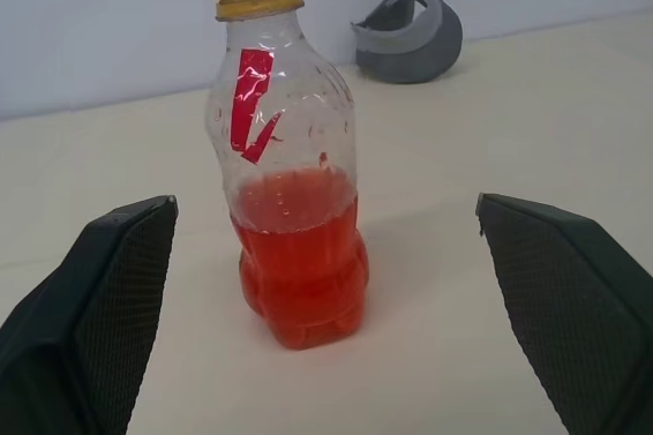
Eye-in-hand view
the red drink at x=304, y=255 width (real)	6 centimeters.
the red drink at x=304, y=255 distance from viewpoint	19 centimeters.
